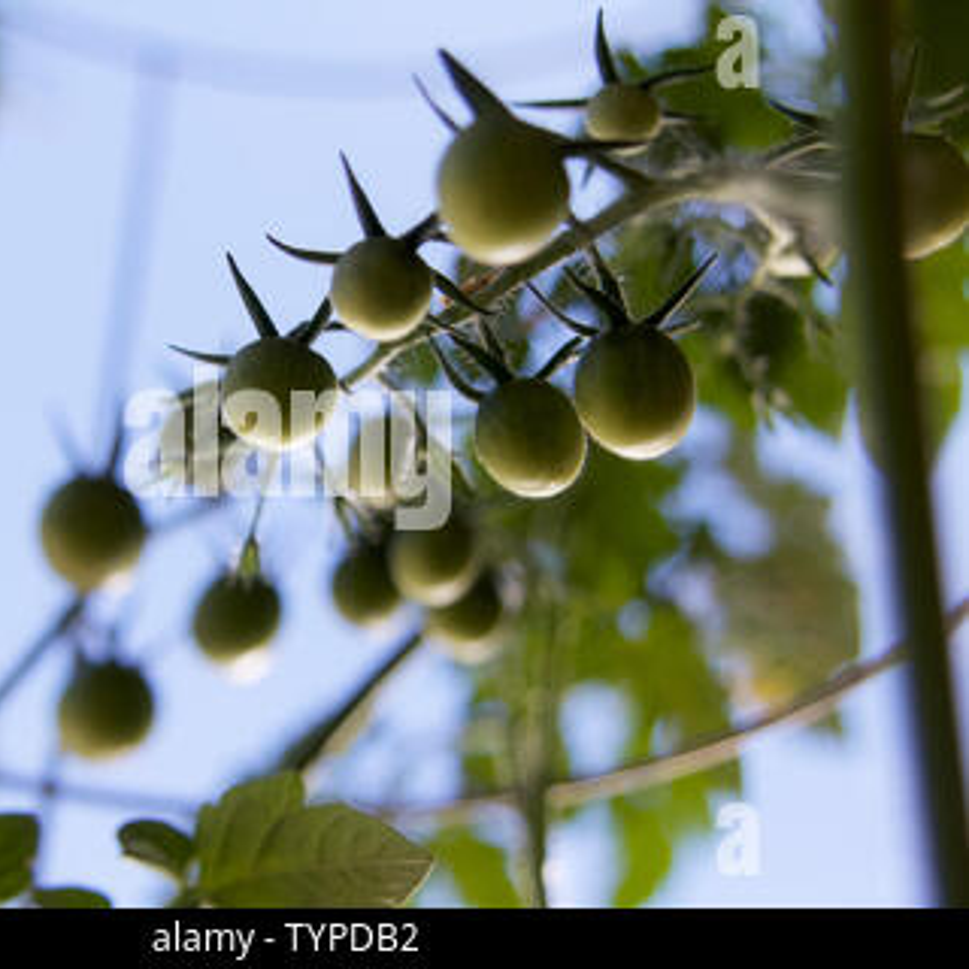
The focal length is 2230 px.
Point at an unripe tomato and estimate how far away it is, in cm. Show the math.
Position in the image: (501, 189)
Endpoints: (498, 264), (504, 119)
Apparent size = √((504 - 498)² + (264 - 119)²) = 145 px
Physical size ≈ 1.9 cm
Distance from the camera = focal length × physical size / apparent size = 2230 × 1.9 / 145 = 29.2 cm
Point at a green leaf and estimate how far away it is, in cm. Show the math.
Position in the image: (301, 852)
Endpoints: (195, 837), (428, 870)
Apparent size = √((428 - 195)² + (870 - 837)²) = 235 px
Physical size ≈ 3.5 cm
Distance from the camera = focal length × physical size / apparent size = 2230 × 3.5 / 235 = 33.2 cm
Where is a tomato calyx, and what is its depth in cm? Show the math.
Position in the image: (383, 271)
Endpoints: (267, 234), (486, 313)
Apparent size = √((486 - 267)² + (313 - 234)²) = 233 px
Physical size ≈ 3.1 cm
Distance from the camera = focal length × physical size / apparent size = 2230 × 3.1 / 233 = 29.7 cm
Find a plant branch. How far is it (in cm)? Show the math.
Position in the image: (564, 249)
Endpoints: (343, 377), (752, 168)
Apparent size = √((752 - 343)² + (377 - 168)²) = 459 px
Physical size ≈ 6.3 cm
Distance from the camera = focal length × physical size / apparent size = 2230 × 6.3 / 459 = 30.6 cm
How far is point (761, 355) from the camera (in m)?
0.409
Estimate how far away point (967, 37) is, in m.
0.384
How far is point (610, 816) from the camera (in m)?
0.587
